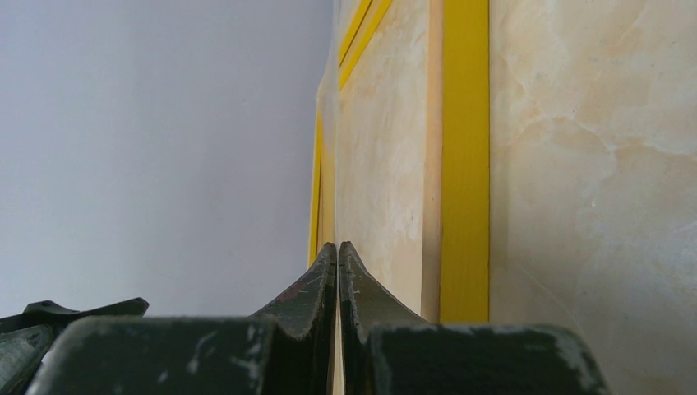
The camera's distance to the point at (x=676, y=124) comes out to 2.8 inches.
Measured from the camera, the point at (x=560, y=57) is 4.0 inches away.
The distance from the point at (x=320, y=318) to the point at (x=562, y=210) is 2.8 inches.
